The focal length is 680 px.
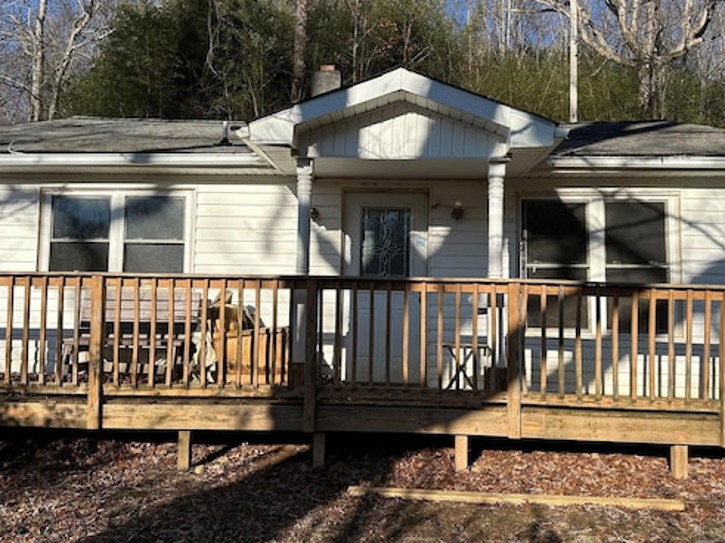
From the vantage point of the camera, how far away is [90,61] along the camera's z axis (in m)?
20.4

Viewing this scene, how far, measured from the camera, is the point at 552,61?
64.3 feet

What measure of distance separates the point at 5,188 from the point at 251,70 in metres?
11.1

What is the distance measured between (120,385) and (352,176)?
318cm

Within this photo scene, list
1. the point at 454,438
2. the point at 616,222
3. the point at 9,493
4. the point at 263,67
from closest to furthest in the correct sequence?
1. the point at 9,493
2. the point at 454,438
3. the point at 616,222
4. the point at 263,67

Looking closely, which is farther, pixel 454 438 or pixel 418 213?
pixel 418 213

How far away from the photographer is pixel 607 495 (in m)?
4.86

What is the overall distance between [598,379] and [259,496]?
2.69 m

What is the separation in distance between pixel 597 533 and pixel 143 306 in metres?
4.70

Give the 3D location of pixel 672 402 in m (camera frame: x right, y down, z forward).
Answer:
(2.35, 0.99, 5.11)

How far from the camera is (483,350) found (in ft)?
21.9

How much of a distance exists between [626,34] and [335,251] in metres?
14.4

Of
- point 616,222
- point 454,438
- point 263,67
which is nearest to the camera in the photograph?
point 454,438

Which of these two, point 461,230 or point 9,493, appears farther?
point 461,230

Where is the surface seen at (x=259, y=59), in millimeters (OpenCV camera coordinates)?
(-2687, -5518, 17806)

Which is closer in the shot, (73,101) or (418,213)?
(418,213)

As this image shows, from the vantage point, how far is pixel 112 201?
7525mm

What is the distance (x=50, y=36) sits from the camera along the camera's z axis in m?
21.7

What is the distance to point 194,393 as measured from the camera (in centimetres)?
543

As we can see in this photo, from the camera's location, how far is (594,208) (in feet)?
23.5

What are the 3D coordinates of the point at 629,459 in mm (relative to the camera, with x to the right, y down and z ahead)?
(2230, 1570, 5631)

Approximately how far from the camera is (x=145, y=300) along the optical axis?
6.52 m

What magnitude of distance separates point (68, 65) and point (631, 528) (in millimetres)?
21354
